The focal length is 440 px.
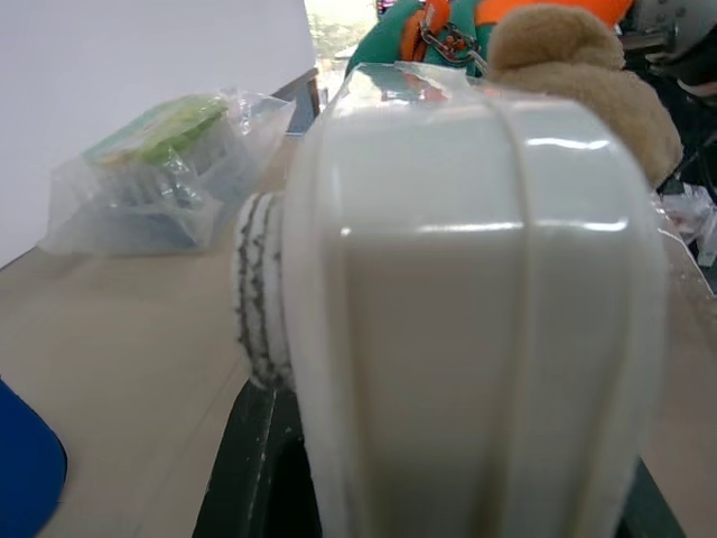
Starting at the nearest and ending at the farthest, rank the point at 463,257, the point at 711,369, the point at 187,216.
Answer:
1. the point at 463,257
2. the point at 711,369
3. the point at 187,216

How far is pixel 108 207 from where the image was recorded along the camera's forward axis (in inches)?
18.97

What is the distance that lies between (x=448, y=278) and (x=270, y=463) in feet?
0.116

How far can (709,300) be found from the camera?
14.36 inches

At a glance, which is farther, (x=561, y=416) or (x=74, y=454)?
(x=74, y=454)

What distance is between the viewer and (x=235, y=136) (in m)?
0.598

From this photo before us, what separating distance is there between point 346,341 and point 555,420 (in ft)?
0.100

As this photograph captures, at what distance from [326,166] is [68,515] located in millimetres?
338

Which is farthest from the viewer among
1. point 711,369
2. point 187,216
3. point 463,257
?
point 187,216

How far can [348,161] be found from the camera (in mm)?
61

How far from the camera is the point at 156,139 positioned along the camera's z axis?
50.2cm

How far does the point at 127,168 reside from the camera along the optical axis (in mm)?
473

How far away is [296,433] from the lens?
64mm

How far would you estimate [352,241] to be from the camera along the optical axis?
55 millimetres

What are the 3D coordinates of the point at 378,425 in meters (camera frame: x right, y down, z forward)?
(0.003, 0.021, 0.059)

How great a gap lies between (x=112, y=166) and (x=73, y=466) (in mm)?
308

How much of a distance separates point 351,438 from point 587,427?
3.3 cm

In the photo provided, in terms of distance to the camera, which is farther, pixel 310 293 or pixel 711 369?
pixel 711 369

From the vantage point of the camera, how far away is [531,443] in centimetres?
6.1

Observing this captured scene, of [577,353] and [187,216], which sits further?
[187,216]

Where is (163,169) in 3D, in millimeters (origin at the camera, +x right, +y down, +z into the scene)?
(-210, -108, 472)

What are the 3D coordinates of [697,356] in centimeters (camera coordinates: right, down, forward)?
(25.1, 6.4, 32.2)
